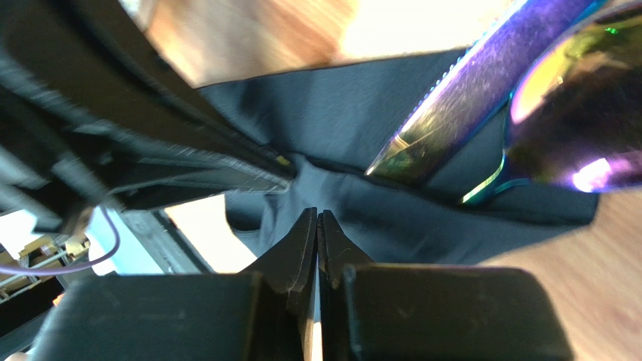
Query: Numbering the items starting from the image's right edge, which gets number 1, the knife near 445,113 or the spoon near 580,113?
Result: the spoon
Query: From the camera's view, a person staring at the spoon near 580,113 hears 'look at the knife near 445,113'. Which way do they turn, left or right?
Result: left
